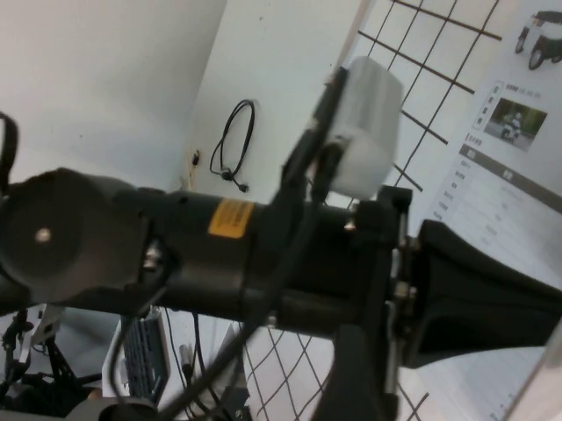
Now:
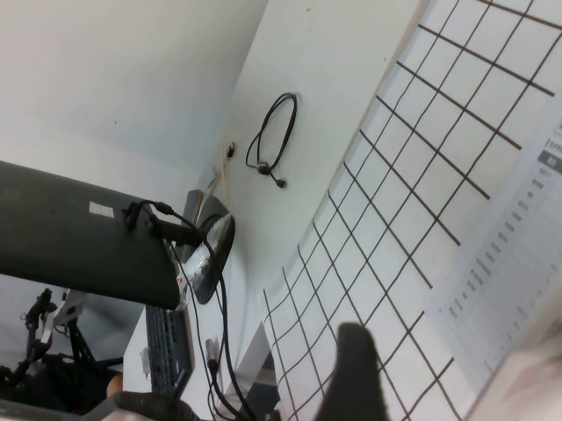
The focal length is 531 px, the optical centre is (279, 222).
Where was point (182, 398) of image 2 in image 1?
[159, 405]
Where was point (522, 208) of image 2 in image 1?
[447, 198]
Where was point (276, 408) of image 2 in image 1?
[246, 404]
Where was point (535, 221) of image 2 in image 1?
[459, 209]
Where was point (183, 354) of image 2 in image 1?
[159, 362]
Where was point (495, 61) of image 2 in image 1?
[424, 63]
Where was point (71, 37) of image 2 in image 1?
[31, 54]
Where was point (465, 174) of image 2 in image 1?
[402, 169]
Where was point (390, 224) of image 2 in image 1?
hidden
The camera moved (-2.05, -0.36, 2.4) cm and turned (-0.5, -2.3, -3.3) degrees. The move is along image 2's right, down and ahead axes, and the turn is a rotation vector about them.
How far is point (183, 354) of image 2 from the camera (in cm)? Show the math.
In image 1: (159, 362)
Lens distortion: small
Corrected for the turn = (159, 362) rotated by (0.5, 2.3, 3.3) degrees = (174, 349)
Disparity in x = 174 - 183 = -9 px, too small to triangulate
Depth ≈ 89.9 cm
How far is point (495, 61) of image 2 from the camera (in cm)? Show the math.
In image 1: (424, 63)
Lens distortion: small
Corrected for the turn = (424, 63) rotated by (0.5, 2.3, 3.3) degrees = (457, 65)
Disparity in x = 457 - 495 = -38 px
Pixels from centre = 457 - 279 = 178 px
Depth = (focal length · move right - pixels from centre · move ahead) / disparity = (531 · (-2.05) - 178 · 2.4) / (-38) = (-1088.55 - 427.2) / (-38) = -1515.75 / (-38) = 39.9 cm
